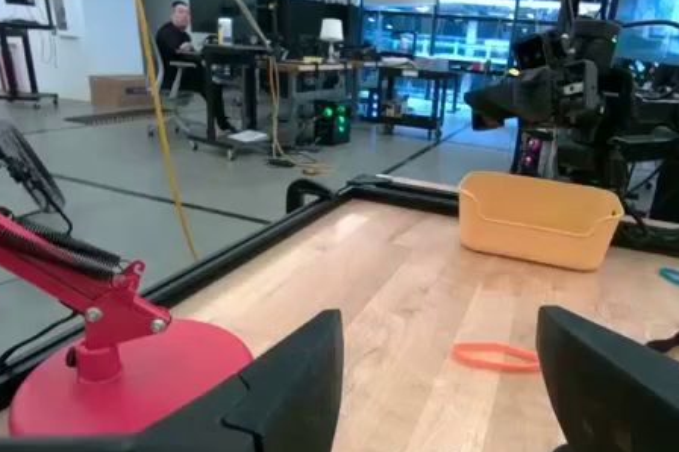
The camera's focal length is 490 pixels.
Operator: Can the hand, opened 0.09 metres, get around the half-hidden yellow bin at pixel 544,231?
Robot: no
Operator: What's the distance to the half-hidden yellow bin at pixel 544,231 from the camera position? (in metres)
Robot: about 0.590 metres
